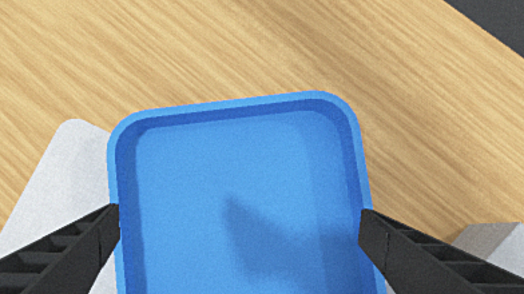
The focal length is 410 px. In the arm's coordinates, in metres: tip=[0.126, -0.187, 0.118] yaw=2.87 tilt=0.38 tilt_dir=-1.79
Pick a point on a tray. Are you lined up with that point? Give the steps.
Tray: at (242, 229)
Where the gripper would land: (232, 228)
Gap right in the picture: about 0.007 m
Gap up in the picture: about 0.000 m
Picture right, in the arm's axes = (cos(yaw), sin(yaw)) = (cos(2.87), sin(2.87)) = (-0.963, 0.268)
Picture up, in the arm's axes = (-sin(yaw), cos(yaw)) = (-0.268, -0.963)
Move = gap right * picture right + gap up * picture up = 0.007 * (-0.963, 0.268) + 0.000 * (-0.268, -0.963) = (-0.007, 0.002) m
New position = tip + move = (0.126, -0.187) + (-0.007, 0.002) = (0.119, -0.185) m
Distance to move = sqrt((-0.007)^2 + 0.002^2) = 0.007 m
Lined up (within 0.02 m)? 0.007 < 0.02, so yes
